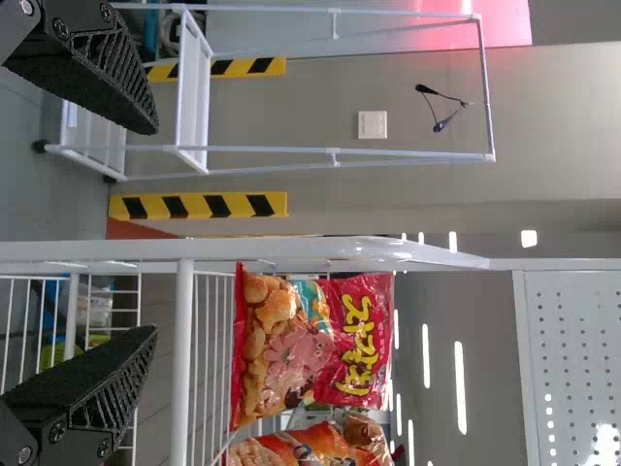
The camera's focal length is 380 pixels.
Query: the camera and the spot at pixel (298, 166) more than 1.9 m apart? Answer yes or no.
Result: No.
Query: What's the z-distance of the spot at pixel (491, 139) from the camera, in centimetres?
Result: About 134.0 cm.
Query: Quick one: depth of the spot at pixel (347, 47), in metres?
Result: About 1.699 m.
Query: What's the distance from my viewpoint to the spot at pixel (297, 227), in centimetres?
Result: About 190.5 cm.
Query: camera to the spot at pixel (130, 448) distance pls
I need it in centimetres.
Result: About 53.0 cm.
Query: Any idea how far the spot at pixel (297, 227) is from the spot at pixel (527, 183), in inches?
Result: About 40.4 in.
